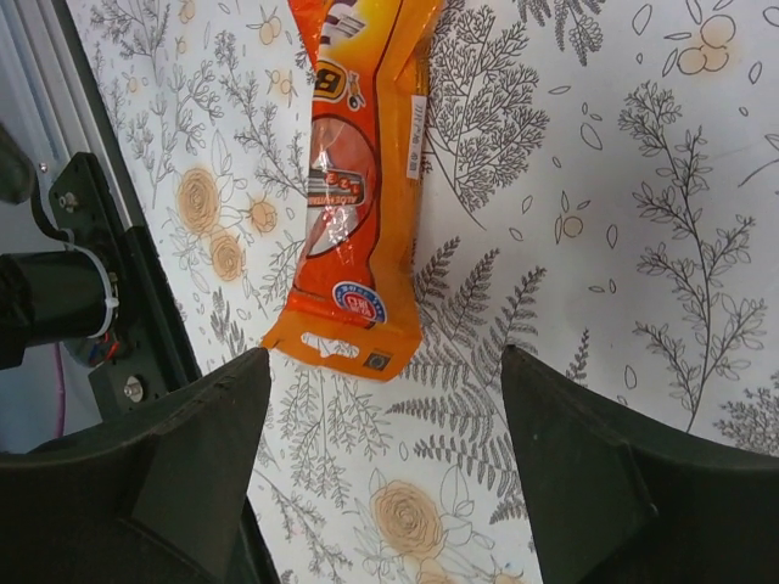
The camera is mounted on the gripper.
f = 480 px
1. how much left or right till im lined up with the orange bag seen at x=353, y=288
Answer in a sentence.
With respect to the gripper tips, the lateral displacement of the orange bag seen at x=353, y=288 is 1.3 centimeters left.
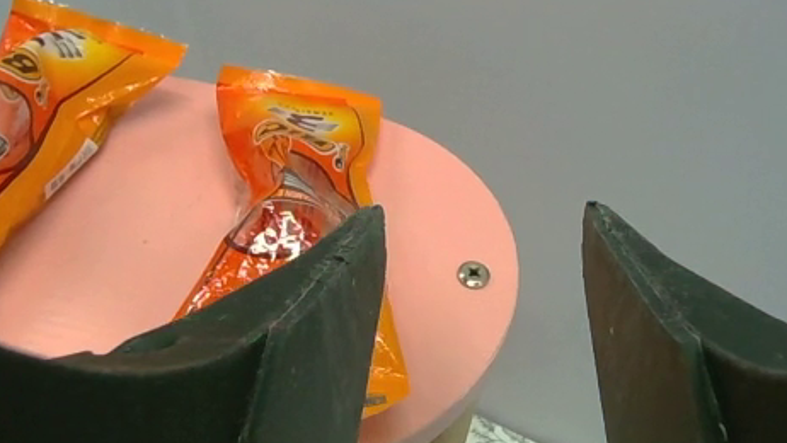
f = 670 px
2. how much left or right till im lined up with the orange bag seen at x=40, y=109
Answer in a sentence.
With respect to the gripper tips, the lateral displacement of the orange bag seen at x=40, y=109 is 16.7 centimeters left.
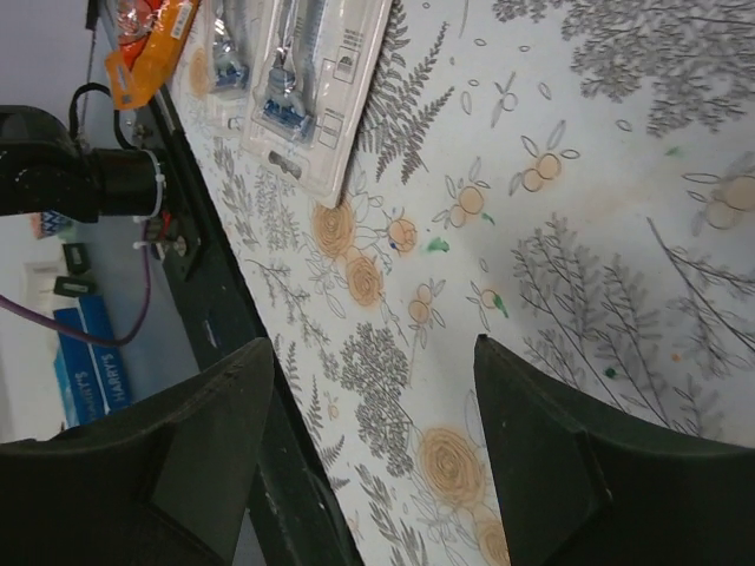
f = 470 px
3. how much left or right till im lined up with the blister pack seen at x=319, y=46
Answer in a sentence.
With respect to the gripper tips, the lateral displacement of the blister pack seen at x=319, y=46 is 3.3 centimeters left.
